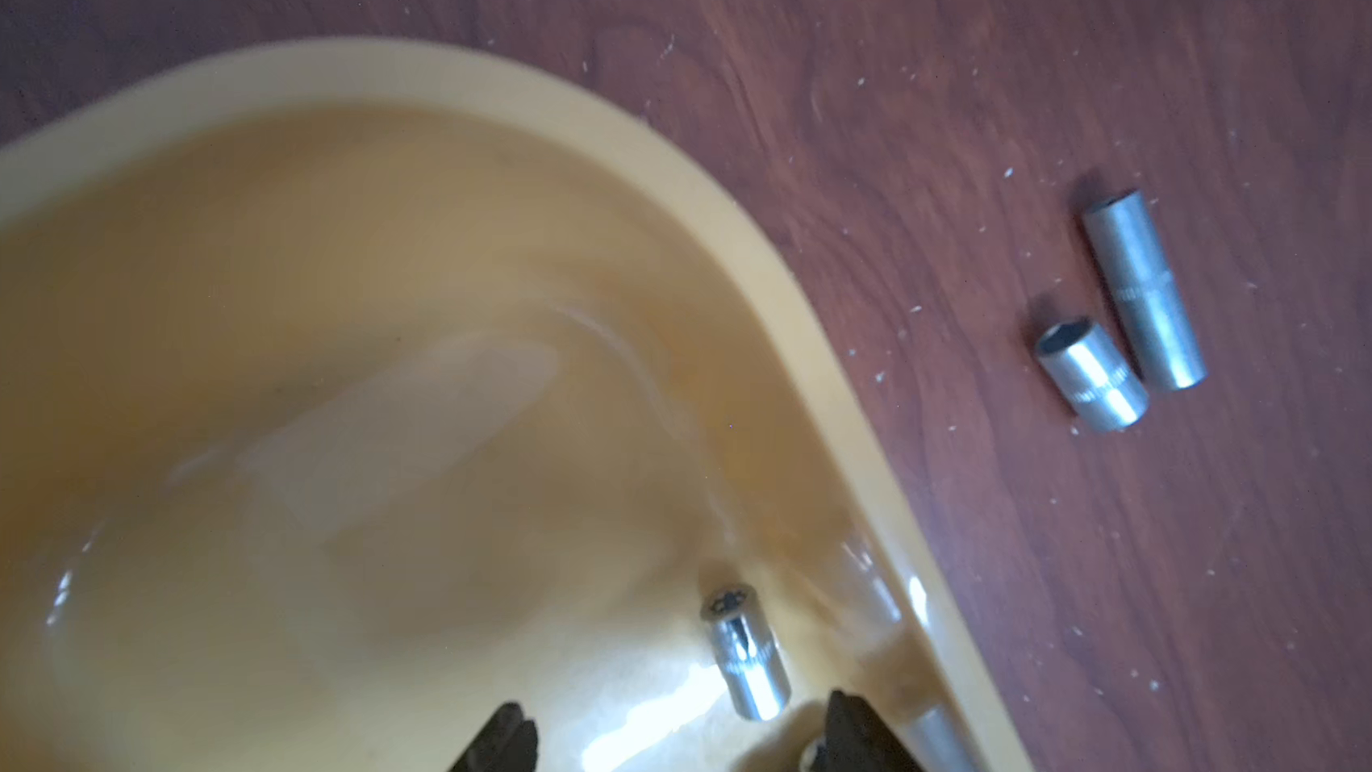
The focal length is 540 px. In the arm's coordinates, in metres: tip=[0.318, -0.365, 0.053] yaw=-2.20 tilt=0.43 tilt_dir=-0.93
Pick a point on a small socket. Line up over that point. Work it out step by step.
Small socket: pixel (744, 653)
Where the gripper would land: (672, 617)
Gap right in the picture ≈ 0.016 m
Gap up in the picture ≈ -0.006 m
Picture right, in the arm's axes = (cos(yaw), sin(yaw)) = (cos(-2.20), sin(-2.20)) = (-0.589, -0.808)
Picture up, in the arm's axes = (-sin(yaw), cos(yaw)) = (0.808, -0.589)
Move = gap right · picture right + gap up · picture up = 0.016 · (-0.589, -0.808) + (-0.006) · (0.808, -0.589) = (-0.014, -0.009) m
Goal = tip + move = (0.318, -0.365) + (-0.014, -0.009) = (0.304, -0.374) m
Length of the move = √((-0.014)² + (-0.009)²) = 0.017 m
Lined up to begin with (within 0.02 m)? 0.017 < 0.02, so yes
